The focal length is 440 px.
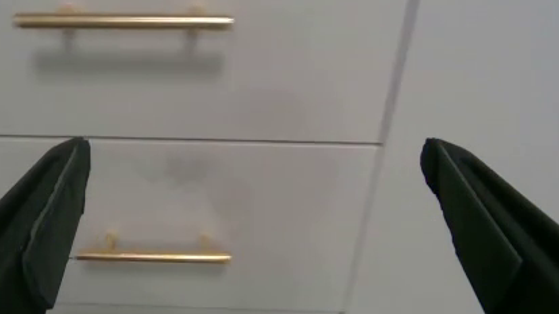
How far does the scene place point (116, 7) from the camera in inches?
11.95

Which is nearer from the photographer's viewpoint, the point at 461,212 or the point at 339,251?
the point at 461,212

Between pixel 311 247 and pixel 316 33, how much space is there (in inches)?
9.40

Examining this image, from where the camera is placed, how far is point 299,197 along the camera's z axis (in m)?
0.432

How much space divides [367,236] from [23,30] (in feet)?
1.226

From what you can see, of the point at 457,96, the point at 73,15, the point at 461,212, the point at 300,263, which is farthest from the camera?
the point at 300,263

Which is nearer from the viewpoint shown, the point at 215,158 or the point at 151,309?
the point at 215,158

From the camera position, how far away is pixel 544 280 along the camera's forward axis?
0.279ft

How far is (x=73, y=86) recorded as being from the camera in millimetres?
337

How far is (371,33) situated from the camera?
33.6cm

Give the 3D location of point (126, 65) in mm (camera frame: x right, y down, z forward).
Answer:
(-121, -72, 332)

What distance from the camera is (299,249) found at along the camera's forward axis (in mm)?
477

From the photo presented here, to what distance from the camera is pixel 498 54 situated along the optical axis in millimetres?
359

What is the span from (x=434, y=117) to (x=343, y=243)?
0.538 ft

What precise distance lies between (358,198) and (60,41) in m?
0.301

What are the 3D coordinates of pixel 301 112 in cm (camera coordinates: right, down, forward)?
(1.7, -3.8, 37.4)

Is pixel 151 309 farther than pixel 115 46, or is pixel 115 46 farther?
pixel 151 309

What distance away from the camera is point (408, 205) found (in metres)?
0.451

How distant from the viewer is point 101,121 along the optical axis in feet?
1.178

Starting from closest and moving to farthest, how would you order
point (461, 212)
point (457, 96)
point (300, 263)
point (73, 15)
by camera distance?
point (461, 212), point (73, 15), point (457, 96), point (300, 263)

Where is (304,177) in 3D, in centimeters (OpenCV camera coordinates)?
(2.2, 1.9, 41.7)

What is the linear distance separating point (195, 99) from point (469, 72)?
220mm

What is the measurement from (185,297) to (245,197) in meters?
0.174
